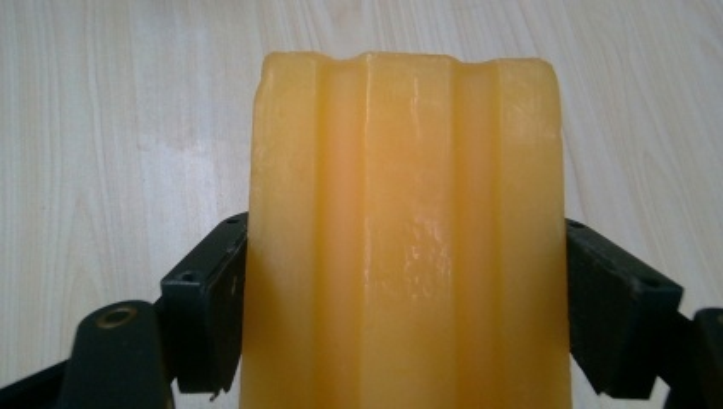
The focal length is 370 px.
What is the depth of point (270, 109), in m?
0.079
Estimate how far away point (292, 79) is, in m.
0.079
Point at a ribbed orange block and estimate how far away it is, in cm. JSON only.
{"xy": [406, 230], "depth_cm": 7.5}
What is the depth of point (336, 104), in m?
0.080
